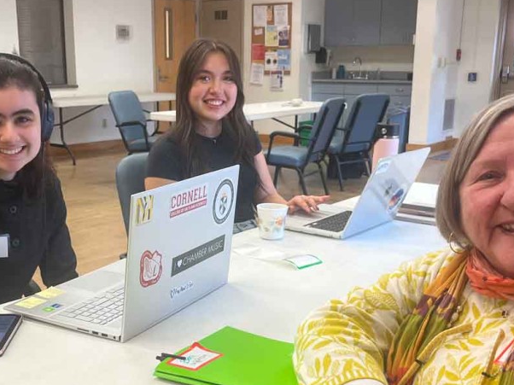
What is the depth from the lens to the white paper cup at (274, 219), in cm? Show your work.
Opposite edges: (272, 203), (272, 240)
Real span across the view ≈ 10.4 cm
Span in pixels = 240 - 203 = 37 px
Focal length ≈ 680 px
Depth = focal length · real span / span in pixels = 680 · 10.4 / 37 = 191.1 cm
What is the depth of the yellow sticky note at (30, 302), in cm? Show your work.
Opposite edges: (13, 305), (44, 299)
Real span across the view ≈ 6.6 cm
Span in pixels = √((44 - 13)² + (305 - 299)²) = 32 px
Depth = focal length · real span / span in pixels = 680 · 6.6 / 32 = 140.2 cm
